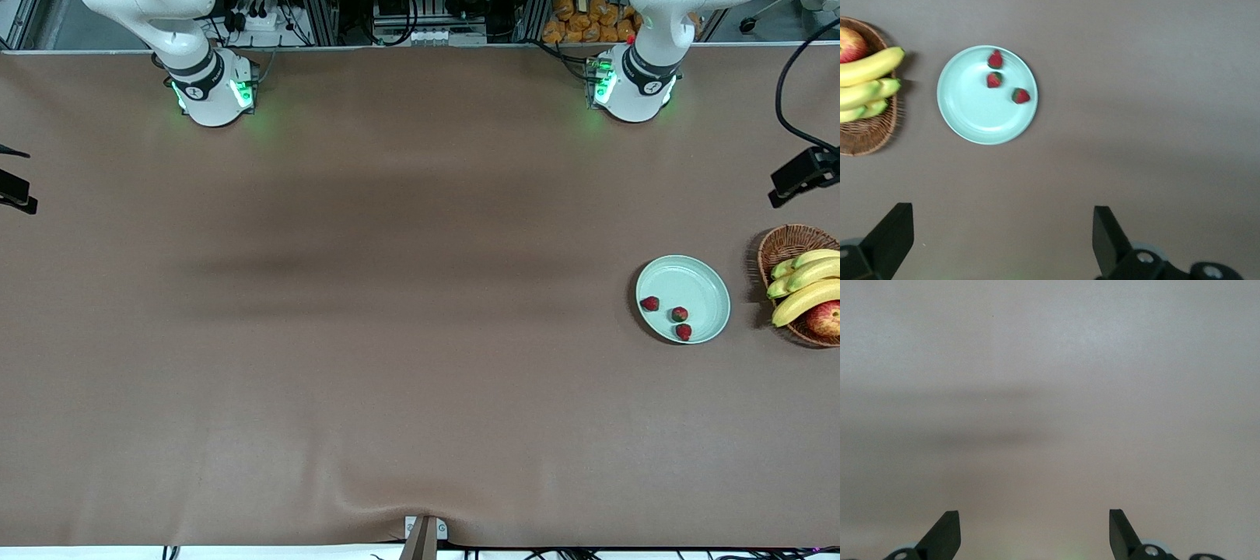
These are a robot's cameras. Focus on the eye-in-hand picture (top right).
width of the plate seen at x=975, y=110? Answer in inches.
That'd be about 8.1 in.
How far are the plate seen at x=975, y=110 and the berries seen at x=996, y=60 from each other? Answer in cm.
Close to 11.8 cm.
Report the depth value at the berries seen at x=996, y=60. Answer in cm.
59.4 cm from the camera.
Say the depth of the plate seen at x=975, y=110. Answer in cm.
Roughly 63.9 cm.
